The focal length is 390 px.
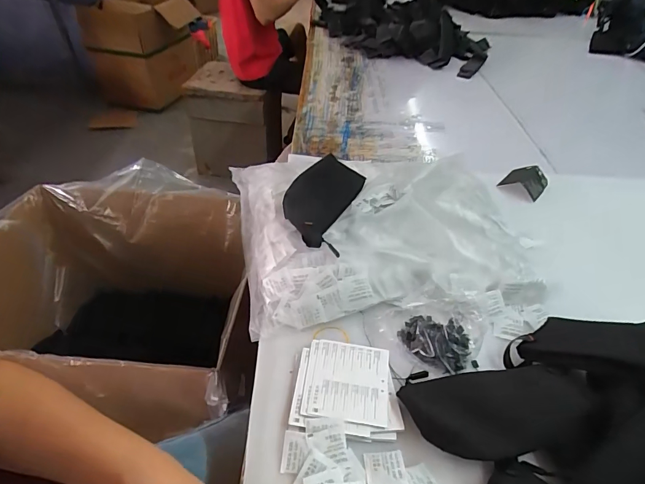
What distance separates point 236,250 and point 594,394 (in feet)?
2.819

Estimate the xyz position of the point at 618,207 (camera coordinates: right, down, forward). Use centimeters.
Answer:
(72.5, -8.3, 96.5)

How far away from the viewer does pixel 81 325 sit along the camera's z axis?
3.615 feet

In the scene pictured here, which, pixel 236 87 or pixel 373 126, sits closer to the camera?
pixel 373 126

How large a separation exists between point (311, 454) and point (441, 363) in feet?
0.642

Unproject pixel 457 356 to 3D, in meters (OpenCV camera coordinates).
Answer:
(0.172, 0.145, 0.494)

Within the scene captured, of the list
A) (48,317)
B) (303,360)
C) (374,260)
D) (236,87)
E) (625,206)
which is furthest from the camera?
(236,87)

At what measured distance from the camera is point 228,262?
1.112 m

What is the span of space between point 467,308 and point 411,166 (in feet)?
1.072

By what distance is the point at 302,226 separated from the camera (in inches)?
22.05

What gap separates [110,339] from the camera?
1.115 metres

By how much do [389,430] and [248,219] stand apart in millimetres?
401

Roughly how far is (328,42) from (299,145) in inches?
42.16

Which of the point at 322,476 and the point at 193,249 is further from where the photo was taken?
the point at 193,249

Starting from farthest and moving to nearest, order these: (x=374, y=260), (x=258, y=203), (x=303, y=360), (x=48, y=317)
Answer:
1. (x=48, y=317)
2. (x=258, y=203)
3. (x=374, y=260)
4. (x=303, y=360)

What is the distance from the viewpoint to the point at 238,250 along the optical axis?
1.080 metres

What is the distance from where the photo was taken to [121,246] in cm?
112.0

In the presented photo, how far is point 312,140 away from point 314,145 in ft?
0.108

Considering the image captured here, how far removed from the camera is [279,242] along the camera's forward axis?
22.86 inches

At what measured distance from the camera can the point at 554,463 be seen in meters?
0.398

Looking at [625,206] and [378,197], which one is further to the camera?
[625,206]

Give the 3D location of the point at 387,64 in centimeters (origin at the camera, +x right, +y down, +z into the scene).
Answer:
(24.4, -66.2, 147.3)

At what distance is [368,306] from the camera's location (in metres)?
0.544
